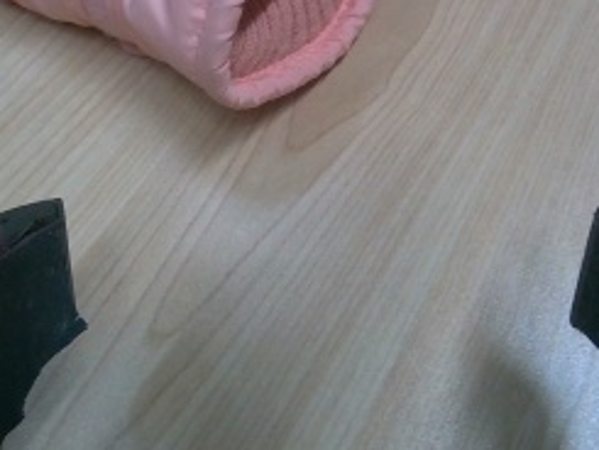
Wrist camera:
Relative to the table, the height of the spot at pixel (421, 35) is 0.0 centimeters.
